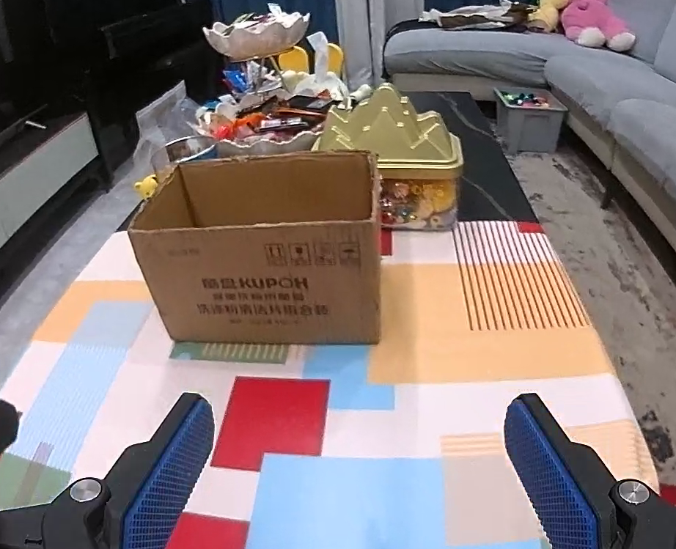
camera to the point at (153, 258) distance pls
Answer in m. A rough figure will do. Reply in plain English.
The point at (153, 258) sits 0.41 m from the camera.
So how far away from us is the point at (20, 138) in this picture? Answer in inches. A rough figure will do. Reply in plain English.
In this image, the depth of the point at (20, 138) is roughly 59 in.
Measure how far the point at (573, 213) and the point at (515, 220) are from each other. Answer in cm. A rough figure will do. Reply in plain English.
In the real scene, the point at (573, 213) and the point at (515, 220) are separated by 91 cm, point to point.
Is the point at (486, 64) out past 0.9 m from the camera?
Yes
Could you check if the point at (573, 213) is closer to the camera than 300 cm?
Yes
